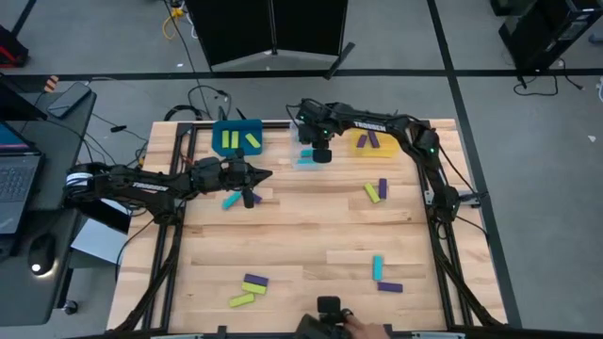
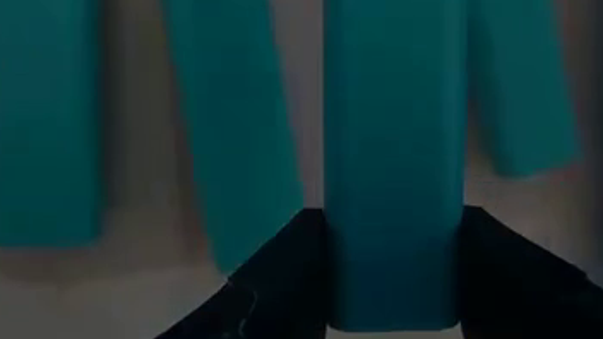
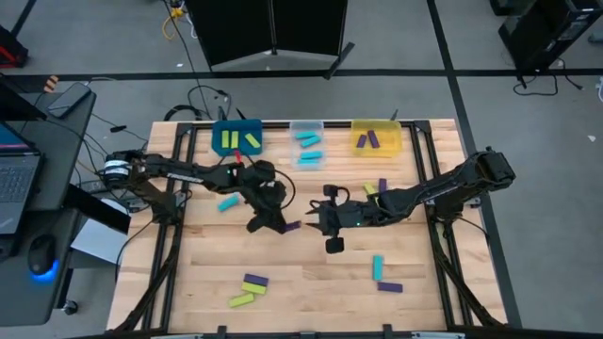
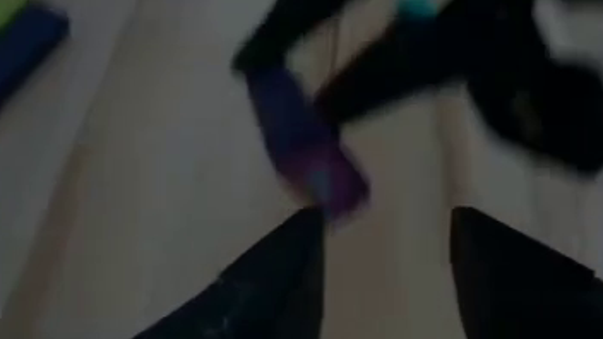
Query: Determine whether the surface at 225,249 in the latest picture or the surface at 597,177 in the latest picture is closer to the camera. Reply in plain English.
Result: Looking at the surface at 225,249 in the latest picture and the surface at 597,177 in the latest picture, what sits nearer the lens is the surface at 225,249 in the latest picture.
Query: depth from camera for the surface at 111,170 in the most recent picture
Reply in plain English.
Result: The surface at 111,170 in the most recent picture has a depth from the camera of 28.8 centimeters.
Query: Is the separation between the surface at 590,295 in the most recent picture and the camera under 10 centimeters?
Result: Yes.
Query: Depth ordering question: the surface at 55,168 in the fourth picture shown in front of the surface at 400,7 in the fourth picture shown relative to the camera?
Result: Yes.
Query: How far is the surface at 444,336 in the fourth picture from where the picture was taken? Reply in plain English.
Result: From where the picture was taken, the surface at 444,336 in the fourth picture is about 28.2 centimeters away.
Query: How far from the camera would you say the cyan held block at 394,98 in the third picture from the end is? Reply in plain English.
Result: From where the picture was taken, the cyan held block at 394,98 in the third picture from the end is about 8.3 centimeters away.
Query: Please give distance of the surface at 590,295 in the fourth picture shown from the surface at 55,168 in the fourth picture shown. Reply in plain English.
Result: Straight-line distance, the surface at 590,295 in the fourth picture shown to the surface at 55,168 in the fourth picture shown: 26.5 centimeters.
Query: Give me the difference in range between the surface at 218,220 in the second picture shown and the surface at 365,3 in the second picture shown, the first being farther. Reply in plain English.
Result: From the viewpoint, the surface at 218,220 in the second picture shown is farther than the surface at 365,3 in the second picture shown by approximately 5.4 centimeters.
